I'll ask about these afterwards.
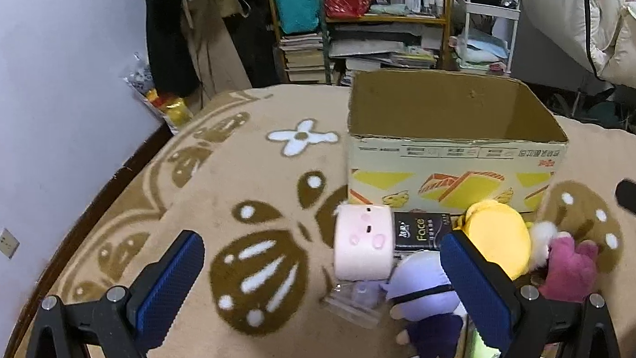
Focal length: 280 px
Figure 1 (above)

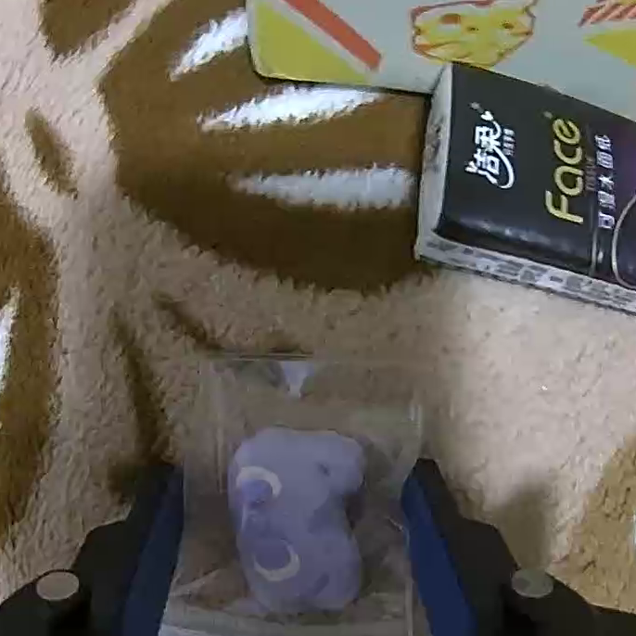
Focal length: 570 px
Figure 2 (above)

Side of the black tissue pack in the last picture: right.
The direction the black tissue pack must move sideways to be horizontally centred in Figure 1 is left.
